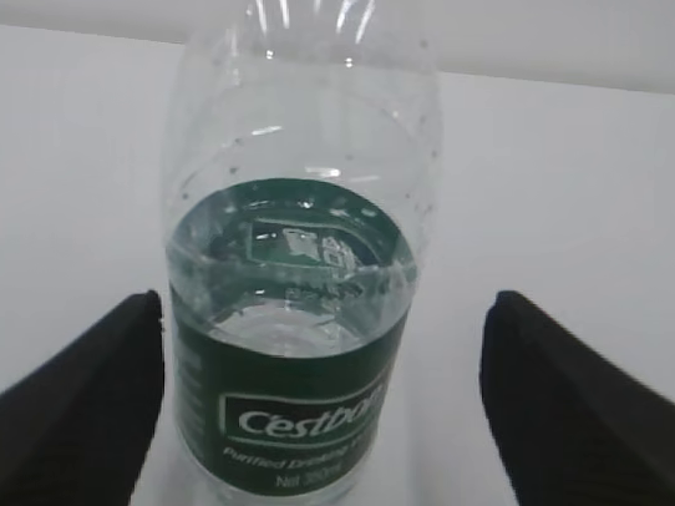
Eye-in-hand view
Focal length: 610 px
What's the camera's distance to the bottle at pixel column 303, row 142?
1. 32.8 cm 2. 19.6 cm 3. 7.0 cm 4. 11.7 cm

1.

sideways offset the bottle vs gripper

0.6 cm to the left

